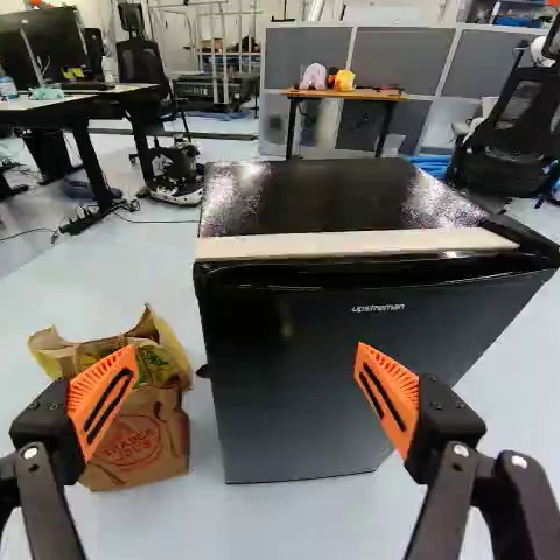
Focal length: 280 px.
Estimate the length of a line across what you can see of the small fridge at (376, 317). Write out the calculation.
True size: about 44.5 cm
Opposite edges: (202, 323), (517, 313)
Apparent size = sqrt((517 - 202)^2 + (323 - 313)^2) = 315 px
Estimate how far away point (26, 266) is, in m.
1.656
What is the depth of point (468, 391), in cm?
102.2
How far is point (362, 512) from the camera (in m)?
0.777
